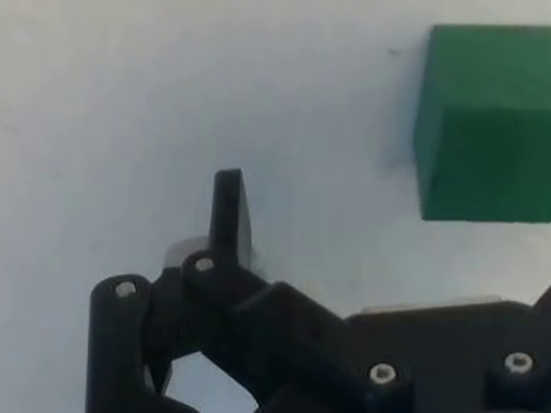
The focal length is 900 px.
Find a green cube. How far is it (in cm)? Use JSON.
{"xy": [501, 117], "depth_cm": 28.8}
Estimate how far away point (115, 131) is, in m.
0.35
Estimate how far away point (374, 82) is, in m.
0.34
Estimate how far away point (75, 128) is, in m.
0.35
